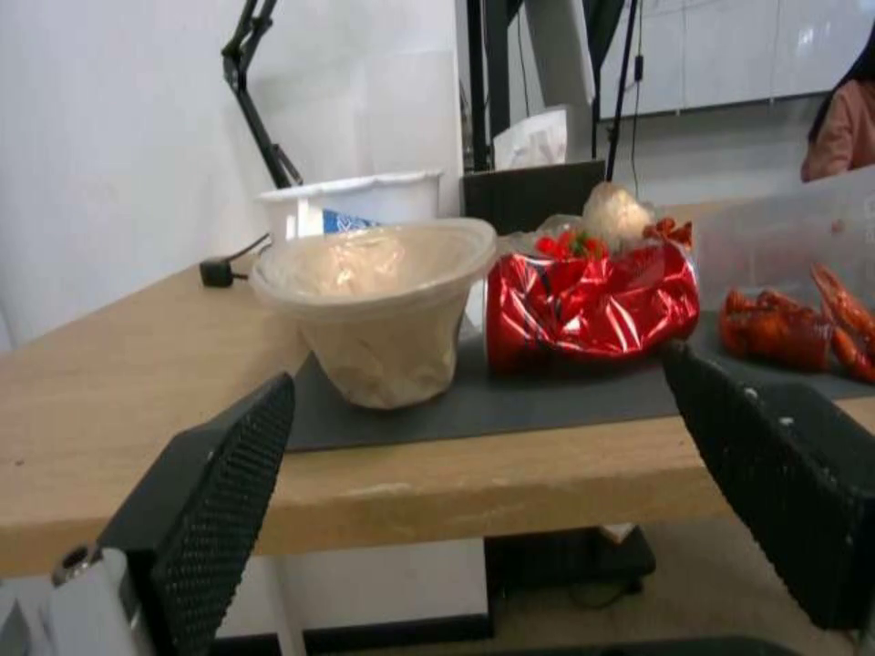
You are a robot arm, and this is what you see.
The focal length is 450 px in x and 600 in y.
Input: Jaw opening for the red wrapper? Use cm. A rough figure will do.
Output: 7 cm
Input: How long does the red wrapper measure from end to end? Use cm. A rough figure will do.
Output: 12 cm
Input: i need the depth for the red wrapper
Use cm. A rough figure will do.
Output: 27 cm
